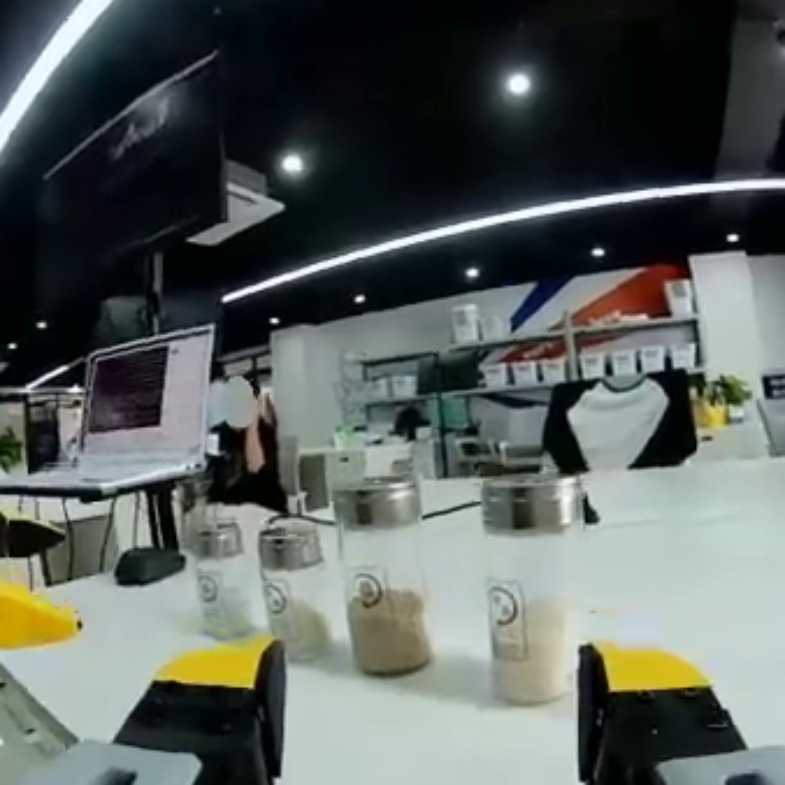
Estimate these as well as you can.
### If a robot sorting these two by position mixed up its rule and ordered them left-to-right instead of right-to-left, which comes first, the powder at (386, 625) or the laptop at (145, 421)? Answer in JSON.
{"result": "the laptop"}

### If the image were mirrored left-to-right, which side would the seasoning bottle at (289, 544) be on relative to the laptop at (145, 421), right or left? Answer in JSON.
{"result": "left"}

